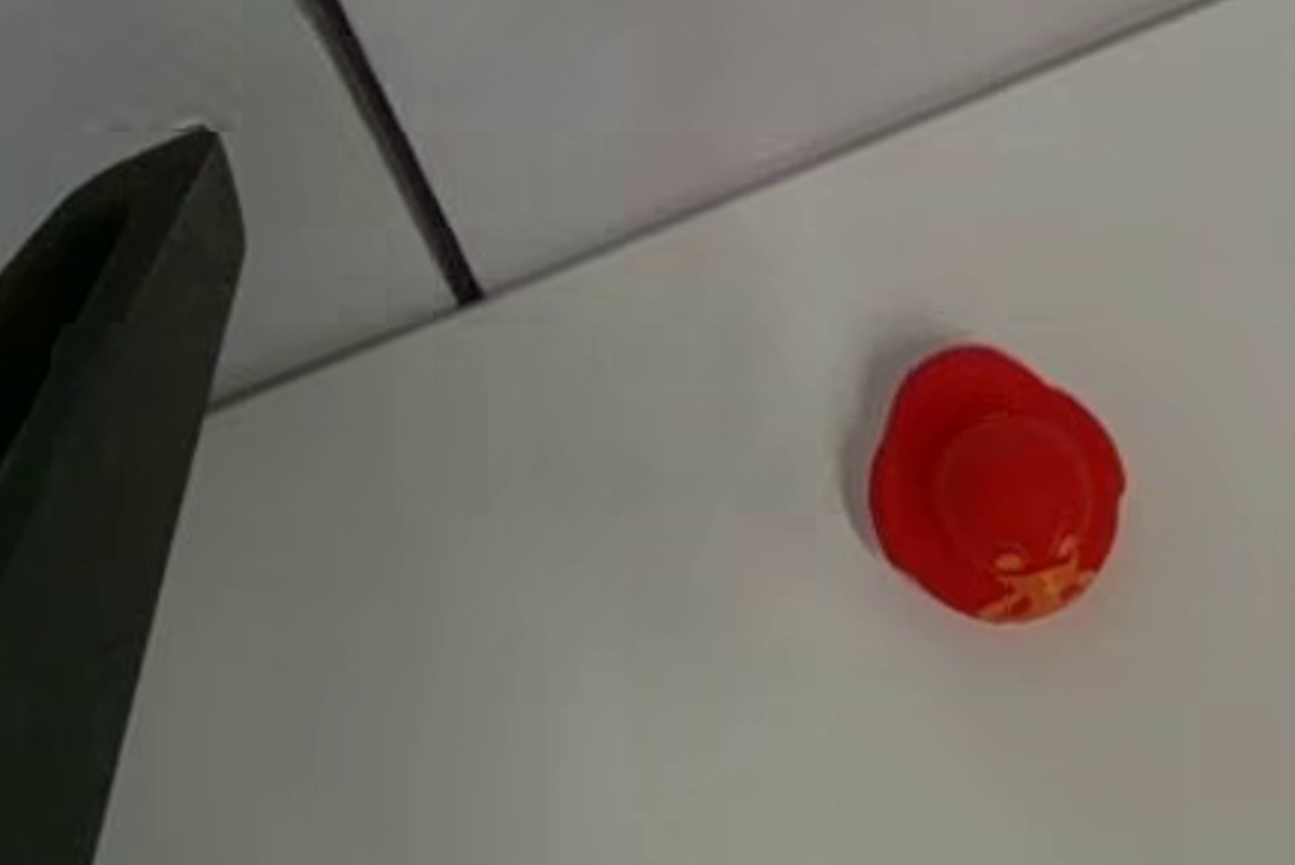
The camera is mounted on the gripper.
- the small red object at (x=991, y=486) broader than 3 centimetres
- Yes.
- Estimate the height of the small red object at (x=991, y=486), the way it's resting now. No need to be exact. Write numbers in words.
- Three centimetres.
